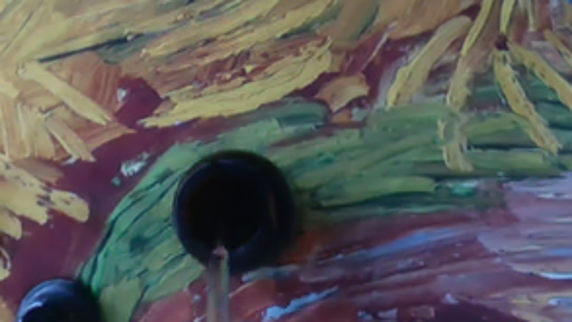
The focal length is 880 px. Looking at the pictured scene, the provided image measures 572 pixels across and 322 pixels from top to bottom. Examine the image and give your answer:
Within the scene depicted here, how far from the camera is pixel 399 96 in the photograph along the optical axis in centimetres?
46.2

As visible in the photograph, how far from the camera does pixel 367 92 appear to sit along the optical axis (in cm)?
46.3

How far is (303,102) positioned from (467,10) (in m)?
0.098

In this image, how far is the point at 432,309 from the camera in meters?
0.455

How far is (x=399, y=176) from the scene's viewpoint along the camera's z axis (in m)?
0.459

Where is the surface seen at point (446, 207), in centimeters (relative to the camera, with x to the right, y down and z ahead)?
(8.1, 2.3, 45.8)

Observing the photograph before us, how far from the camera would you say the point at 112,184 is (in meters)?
0.466

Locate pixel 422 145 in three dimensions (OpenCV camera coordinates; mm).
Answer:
(70, -8, 460)

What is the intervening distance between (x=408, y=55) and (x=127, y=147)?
6.15 inches

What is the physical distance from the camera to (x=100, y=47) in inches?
18.51

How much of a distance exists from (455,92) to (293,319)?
0.143m

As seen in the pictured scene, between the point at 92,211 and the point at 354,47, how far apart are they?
16.3 cm

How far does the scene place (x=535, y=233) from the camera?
0.455 metres

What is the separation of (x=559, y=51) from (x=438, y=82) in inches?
2.48

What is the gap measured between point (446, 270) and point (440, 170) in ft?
0.164

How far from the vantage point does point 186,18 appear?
469mm

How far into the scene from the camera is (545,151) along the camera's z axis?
0.457 metres

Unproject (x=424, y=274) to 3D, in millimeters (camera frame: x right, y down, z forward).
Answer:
(70, 57, 456)
